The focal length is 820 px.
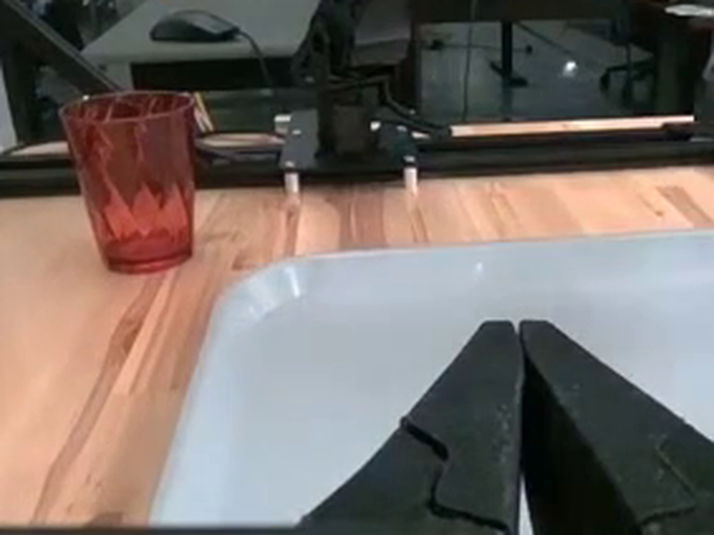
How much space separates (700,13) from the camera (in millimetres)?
2088

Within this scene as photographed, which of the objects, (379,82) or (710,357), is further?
(379,82)

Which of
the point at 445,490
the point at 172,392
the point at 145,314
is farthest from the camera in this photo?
the point at 145,314

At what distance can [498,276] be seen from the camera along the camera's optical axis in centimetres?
53.5

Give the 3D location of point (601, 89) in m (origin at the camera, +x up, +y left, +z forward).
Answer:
(0.791, -1.091, 3.533)

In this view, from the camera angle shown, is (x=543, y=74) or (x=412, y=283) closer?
(x=412, y=283)

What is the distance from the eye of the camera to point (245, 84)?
0.998 m

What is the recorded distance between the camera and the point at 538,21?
41.36 inches

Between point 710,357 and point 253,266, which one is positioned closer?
point 710,357

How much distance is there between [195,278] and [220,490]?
0.219 metres

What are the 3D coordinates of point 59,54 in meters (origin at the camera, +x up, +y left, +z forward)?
(0.176, 0.243, 0.692)

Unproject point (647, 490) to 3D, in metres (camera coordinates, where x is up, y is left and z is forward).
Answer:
(-0.017, -0.023, 0.063)

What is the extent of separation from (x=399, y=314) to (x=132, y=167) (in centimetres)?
19.8

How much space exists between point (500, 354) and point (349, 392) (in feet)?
1.126

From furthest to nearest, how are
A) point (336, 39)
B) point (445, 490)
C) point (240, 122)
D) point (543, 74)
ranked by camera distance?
1. point (543, 74)
2. point (240, 122)
3. point (336, 39)
4. point (445, 490)

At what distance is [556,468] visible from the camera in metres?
0.081

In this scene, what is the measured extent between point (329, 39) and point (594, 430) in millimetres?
651

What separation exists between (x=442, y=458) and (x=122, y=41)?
105.6cm

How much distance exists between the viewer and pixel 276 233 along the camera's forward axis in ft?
2.075

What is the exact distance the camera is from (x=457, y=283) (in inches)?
20.99

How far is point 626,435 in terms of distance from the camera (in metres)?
0.072

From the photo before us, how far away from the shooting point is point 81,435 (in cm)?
40.9
